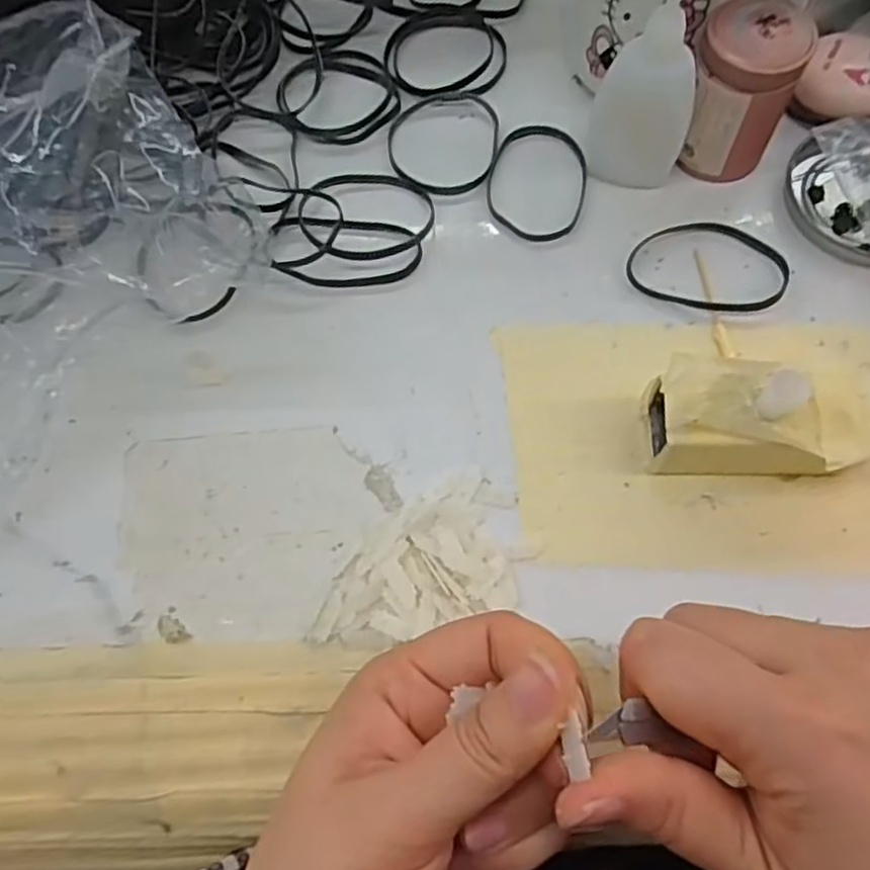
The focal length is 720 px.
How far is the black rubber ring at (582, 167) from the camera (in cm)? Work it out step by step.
Opposite edges: (536, 125), (536, 243)
Physical span ≈ 5.8 cm
Span in pixels = 243 − 125 = 118 px
Distance = focal length × physical span / span in pixels = 720 × 5.8 / 118 = 35.4 cm
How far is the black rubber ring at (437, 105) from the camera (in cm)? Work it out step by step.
Opposite edges: (387, 143), (499, 143)
Physical span ≈ 5.6 cm
Span in pixels = 499 − 387 = 112 px
Distance = focal length × physical span / span in pixels = 720 × 5.6 / 112 = 36.0 cm
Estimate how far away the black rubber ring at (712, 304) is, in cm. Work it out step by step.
Opposite edges: (632, 249), (788, 283)
Physical span ≈ 7.3 cm
Span in pixels = √((788 − 632)² + (283 − 249)²) = 160 px
Distance = focal length × physical span / span in pixels = 720 × 7.3 / 160 = 32.9 cm
